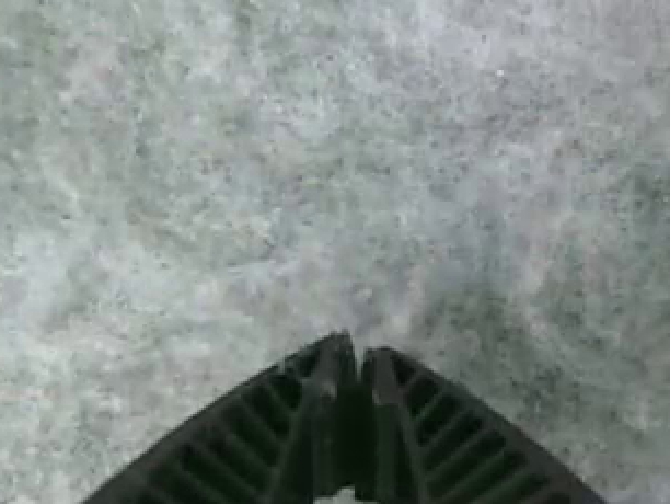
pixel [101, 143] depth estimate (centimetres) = 14
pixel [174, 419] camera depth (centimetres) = 14
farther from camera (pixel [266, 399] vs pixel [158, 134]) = pixel [158, 134]
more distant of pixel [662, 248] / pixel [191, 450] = pixel [662, 248]
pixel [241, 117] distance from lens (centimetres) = 14
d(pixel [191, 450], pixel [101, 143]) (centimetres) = 5
